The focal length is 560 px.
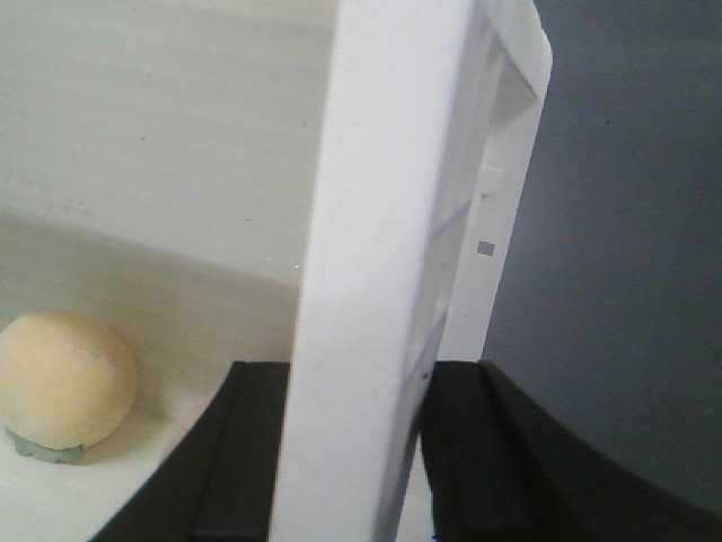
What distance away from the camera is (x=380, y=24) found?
64 millimetres

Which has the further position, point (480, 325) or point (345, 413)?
point (480, 325)

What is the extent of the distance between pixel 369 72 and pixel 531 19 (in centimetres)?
11.7

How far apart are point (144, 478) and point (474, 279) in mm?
229

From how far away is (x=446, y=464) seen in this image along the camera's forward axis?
3.29 inches

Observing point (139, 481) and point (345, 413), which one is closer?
point (345, 413)

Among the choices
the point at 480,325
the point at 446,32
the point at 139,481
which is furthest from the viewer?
the point at 139,481

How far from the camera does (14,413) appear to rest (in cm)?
29.6

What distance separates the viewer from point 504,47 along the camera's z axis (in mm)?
122

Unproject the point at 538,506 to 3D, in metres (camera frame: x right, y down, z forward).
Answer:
(0.022, 0.031, 0.070)

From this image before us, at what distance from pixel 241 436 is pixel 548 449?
44 mm

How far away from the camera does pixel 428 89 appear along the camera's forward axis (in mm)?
64

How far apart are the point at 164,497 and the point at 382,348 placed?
1.33 inches

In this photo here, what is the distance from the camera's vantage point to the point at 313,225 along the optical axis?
68 millimetres

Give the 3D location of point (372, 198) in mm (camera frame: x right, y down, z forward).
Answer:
(2, -7, 67)

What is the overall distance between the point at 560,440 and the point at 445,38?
0.057 m

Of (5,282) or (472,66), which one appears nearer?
(472,66)

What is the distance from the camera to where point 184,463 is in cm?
7.7

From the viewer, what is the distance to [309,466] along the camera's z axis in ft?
0.230

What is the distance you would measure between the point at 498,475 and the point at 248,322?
11.04 inches

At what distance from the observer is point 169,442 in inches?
13.91

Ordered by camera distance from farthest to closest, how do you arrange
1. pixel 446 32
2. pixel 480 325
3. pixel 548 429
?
1. pixel 480 325
2. pixel 548 429
3. pixel 446 32

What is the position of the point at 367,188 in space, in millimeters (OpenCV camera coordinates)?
(1, -8, 67)
